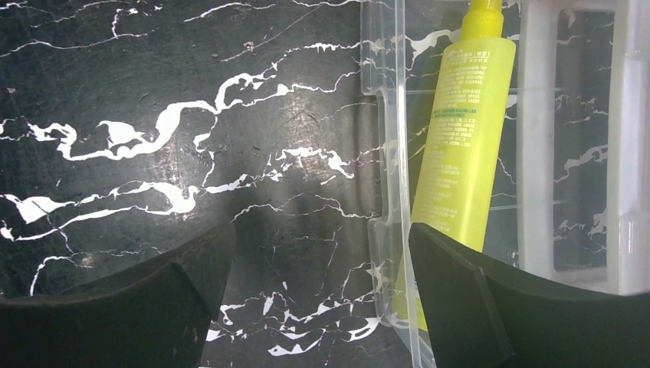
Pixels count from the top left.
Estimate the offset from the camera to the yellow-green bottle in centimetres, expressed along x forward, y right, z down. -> (18.3, 8.0, -4.8)
